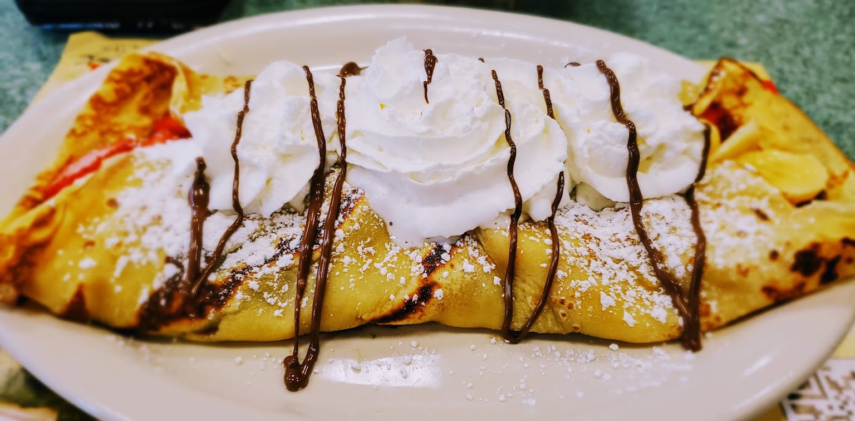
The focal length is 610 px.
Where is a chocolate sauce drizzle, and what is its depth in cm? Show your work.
Location: (310, 230)
Edges: (298, 389), (341, 79)
Span in pixels = √((341 - 298)² + (389 - 79)²) = 313 px
Real span ≈ 9.0 cm
Distance = focal length · real span / span in pixels = 610 · 9.0 / 313 = 17.5 cm
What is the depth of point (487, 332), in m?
0.188
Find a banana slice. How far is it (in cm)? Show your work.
Location: (788, 172)
Edges: (725, 143), (825, 186)
Span in pixels = √((825 - 725)² + (186 - 143)²) = 109 px
Real span ≈ 3.3 cm
Distance = focal length · real span / span in pixels = 610 · 3.3 / 109 = 18.5 cm
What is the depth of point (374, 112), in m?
0.180
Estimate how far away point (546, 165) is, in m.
0.178
